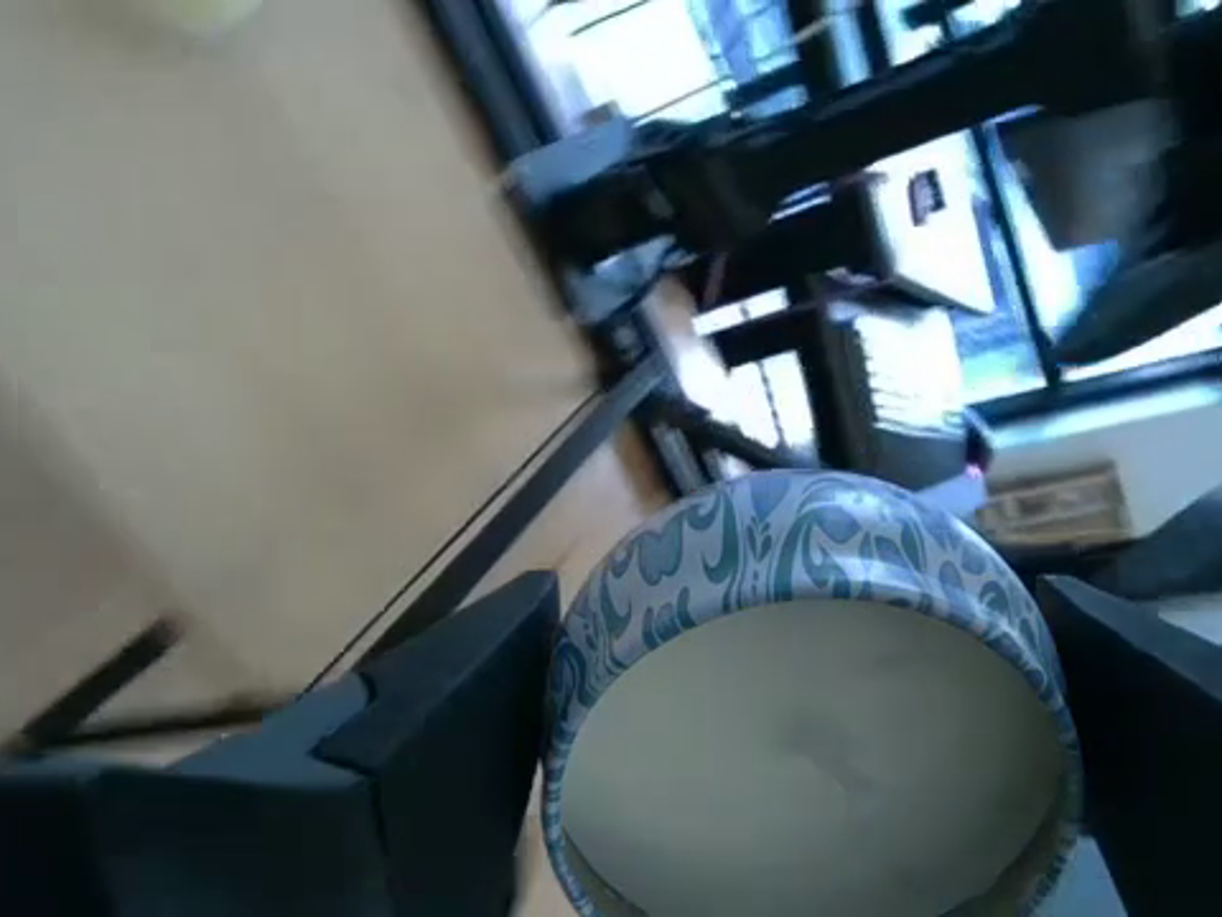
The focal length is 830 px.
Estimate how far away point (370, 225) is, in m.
0.280
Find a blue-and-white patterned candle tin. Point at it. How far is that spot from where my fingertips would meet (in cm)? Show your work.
Where the fingertips would meet: at (794, 610), depth: about 11.0 cm
Blue-and-white patterned candle tin: at (803, 689), depth: about 9.5 cm
Ahead = object depth - fingertip depth = 9.5 - 11.0 = -1.5 cm
Right of the fingertips: about 0.0 cm
Down from the fingertips: about 0.7 cm
Distance = sqrt(ahead^2 + right^2 + down^2) = sqrt((-1.5)^2 + 0.0^2 + 0.7^2) = 1.7 cm
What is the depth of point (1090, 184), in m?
0.990
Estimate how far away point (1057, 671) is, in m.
0.088
